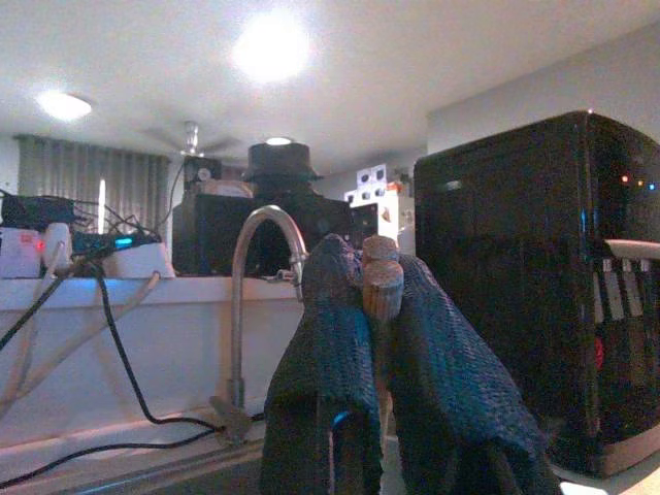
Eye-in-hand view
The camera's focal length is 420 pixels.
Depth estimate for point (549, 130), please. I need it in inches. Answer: 21.2
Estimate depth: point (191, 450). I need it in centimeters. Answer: 54.4
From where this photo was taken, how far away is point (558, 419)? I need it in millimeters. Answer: 513
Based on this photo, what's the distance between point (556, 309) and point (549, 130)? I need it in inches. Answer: 9.2
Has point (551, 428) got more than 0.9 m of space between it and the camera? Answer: no
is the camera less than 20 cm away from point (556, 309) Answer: no
